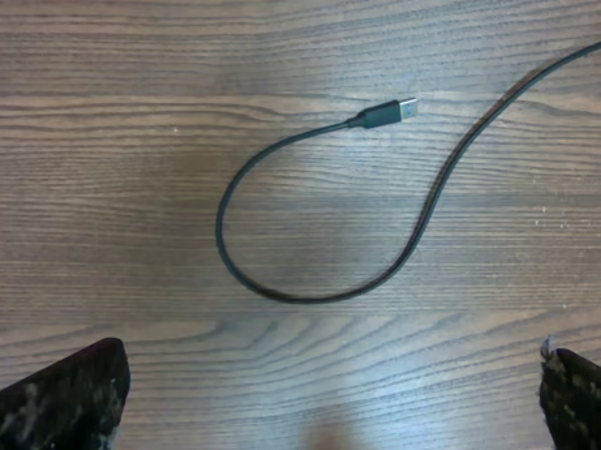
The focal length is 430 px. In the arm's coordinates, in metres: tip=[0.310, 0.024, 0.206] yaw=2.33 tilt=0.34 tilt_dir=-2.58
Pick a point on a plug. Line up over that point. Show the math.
Plug: at (394, 111)
Spot straight below the gripper: (320, 225)
Offset right in the image ~ 0.050 m
Offset up in the image ~ 0.081 m
Image right, in the arm's axes = (cos(yaw), sin(yaw)) = (cos(2.33), sin(2.33)) = (-0.688, 0.725)
Image up, in the arm's axes = (-sin(yaw), cos(yaw)) = (-0.725, -0.688)
Move = offset right * image right + offset up * image up = 0.050 * (-0.688, 0.725) + 0.081 * (-0.725, -0.688) = (-0.093, -0.019) m
Goal = tip + move = (0.310, 0.024) + (-0.093, -0.019) = (0.217, 0.005) m
Length of the move = sqrt((-0.093)**2 + (-0.019)**2) = 0.095 m
Already lined up (within 0.02 m)? 0.095 >= 0.02, so no
